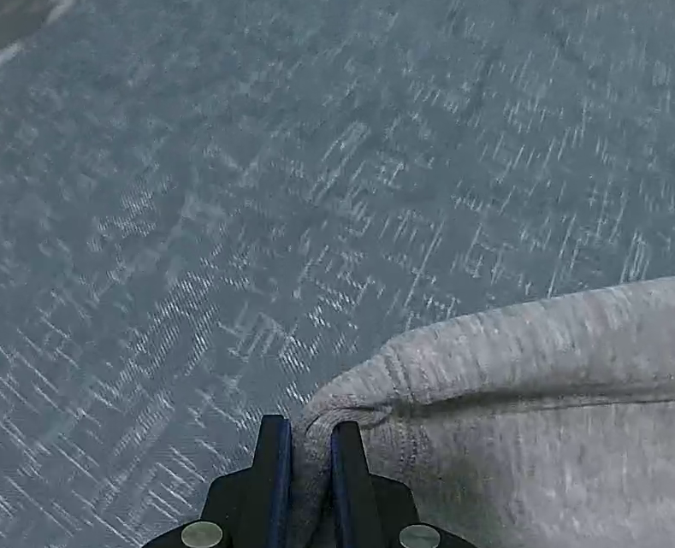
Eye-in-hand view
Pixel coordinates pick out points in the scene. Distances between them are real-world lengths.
Input: I'd like to know the distance between the point at <258, 32> and the point at <535, 378>. Reply in plain English.
Output: Taking depth into account, the point at <258, 32> and the point at <535, 378> are 9.6 in apart.
Input: I'm wondering how far the point at <47, 310> is from the point at <221, 326>. Reply in plain English.
Output: The real-world distance between the point at <221, 326> and the point at <47, 310> is approximately 3.1 in.
Input: Has the point at <258, 32> got more than 20 in of space between it and the camera?
Output: no
Input: Okay, how far behind the point at <47, 310> does the point at <668, 112> sit? Reply in plain English.
Output: Behind the point at <47, 310>, at a greater camera distance, sits the point at <668, 112>, by 1.8 in.
